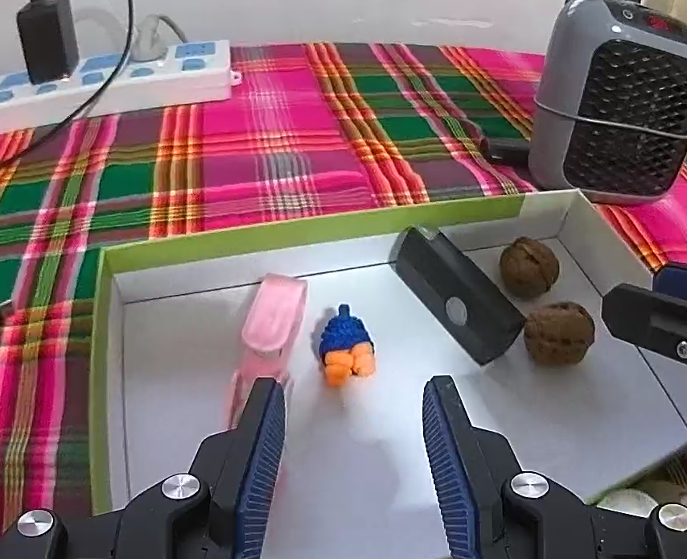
Depth-wise, of the spot at pixel (245, 195) and the spot at pixel (163, 414), the nearer is the spot at pixel (163, 414).
In this image, the depth of the spot at pixel (232, 323) is roughly 211 mm.
The distance from the camera to the spot at pixel (635, 305) is 139 mm.
Relative to the camera, the spot at pixel (340, 129) sits at a depth of 336 mm.
In camera coordinates, the spot at pixel (388, 484) has a depth of 168 mm.
The range from the camera to the spot at pixel (462, 38) is 539 mm.
Measured in 3D, the distance from the spot at pixel (245, 195) to the spot at pixel (163, 414) is 140 mm.
